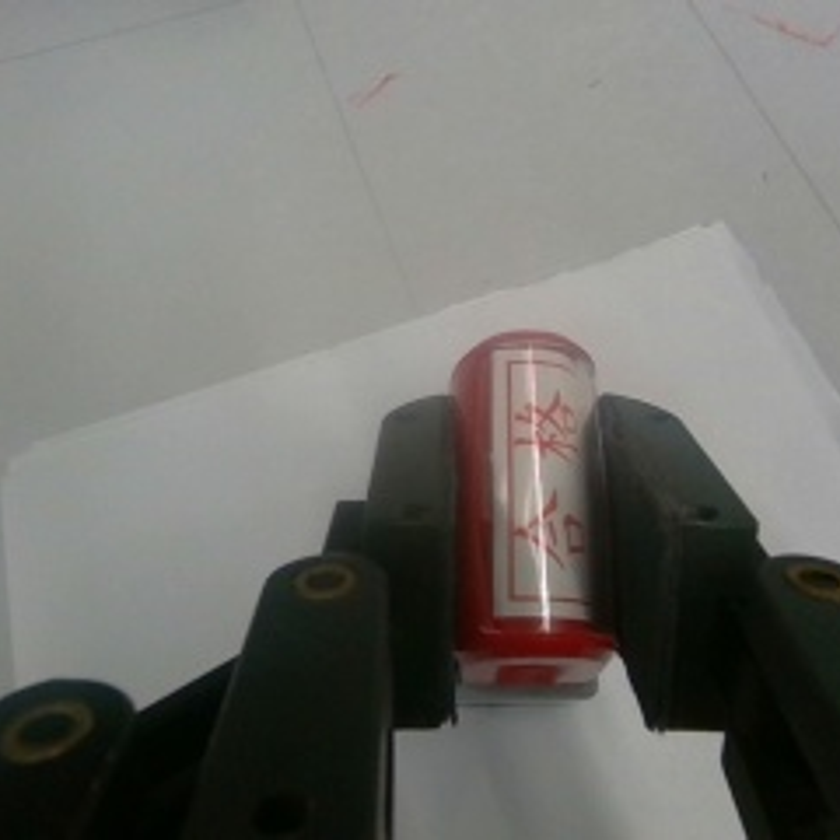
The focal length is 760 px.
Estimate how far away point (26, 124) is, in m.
0.176
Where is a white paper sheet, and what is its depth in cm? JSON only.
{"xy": [176, 498], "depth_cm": 13.9}
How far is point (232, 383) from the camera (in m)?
0.148
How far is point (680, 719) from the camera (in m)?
0.076
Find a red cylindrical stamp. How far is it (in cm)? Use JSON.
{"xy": [533, 638], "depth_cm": 8.3}
